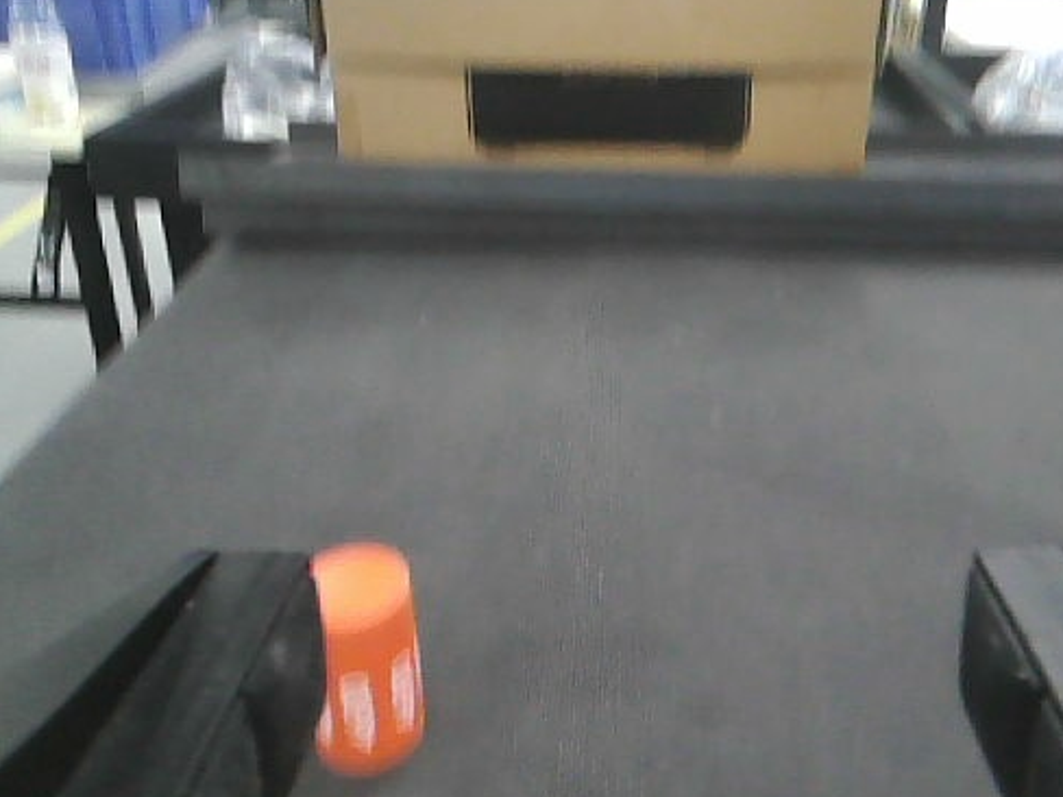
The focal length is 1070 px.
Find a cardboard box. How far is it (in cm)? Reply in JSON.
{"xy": [595, 29], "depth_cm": 86.8}
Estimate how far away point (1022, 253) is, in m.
0.944
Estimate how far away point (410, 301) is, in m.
0.832
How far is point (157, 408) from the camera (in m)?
0.689
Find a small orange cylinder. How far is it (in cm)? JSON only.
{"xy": [369, 656], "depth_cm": 41.5}
